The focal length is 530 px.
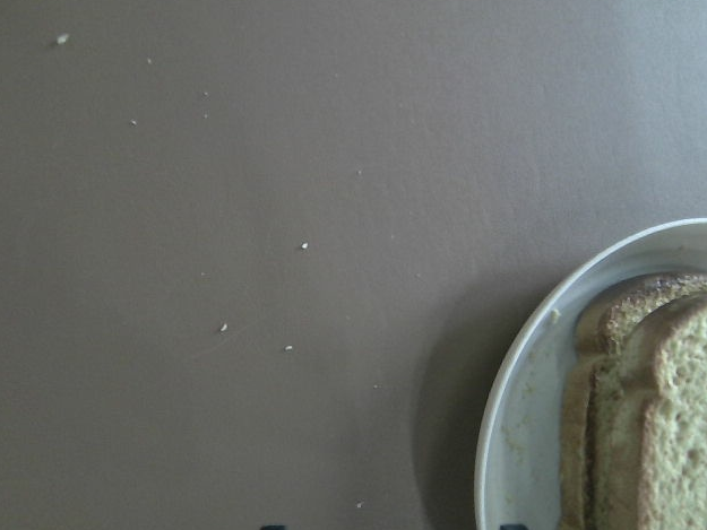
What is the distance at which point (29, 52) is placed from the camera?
176 mm

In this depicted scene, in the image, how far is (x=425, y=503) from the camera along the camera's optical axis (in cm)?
20.6

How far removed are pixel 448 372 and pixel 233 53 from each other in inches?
5.73

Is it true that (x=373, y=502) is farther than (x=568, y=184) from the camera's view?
No

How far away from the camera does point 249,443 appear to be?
19.2 centimetres

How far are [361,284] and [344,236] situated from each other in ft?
0.06

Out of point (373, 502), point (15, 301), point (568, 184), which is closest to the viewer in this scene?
point (15, 301)

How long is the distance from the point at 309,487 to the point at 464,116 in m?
0.16

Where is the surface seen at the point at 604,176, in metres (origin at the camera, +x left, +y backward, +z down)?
(-0.108, -0.226, -0.038)

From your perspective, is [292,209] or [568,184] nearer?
[292,209]

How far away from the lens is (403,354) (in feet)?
0.67

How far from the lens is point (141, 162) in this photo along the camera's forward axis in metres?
0.18

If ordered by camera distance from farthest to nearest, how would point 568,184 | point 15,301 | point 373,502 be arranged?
1. point 568,184
2. point 373,502
3. point 15,301

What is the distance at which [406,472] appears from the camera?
20.5 cm

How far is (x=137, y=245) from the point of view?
0.18 metres

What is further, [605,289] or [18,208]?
[605,289]

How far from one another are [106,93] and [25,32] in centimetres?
3.2

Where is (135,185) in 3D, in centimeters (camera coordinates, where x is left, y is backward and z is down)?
(7.6, -18.3, -2.8)

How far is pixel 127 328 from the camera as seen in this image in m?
0.18

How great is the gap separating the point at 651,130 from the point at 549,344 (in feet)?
0.35

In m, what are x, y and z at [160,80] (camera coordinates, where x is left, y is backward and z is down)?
(0.068, -0.185, -0.065)

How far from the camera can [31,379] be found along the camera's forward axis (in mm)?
175
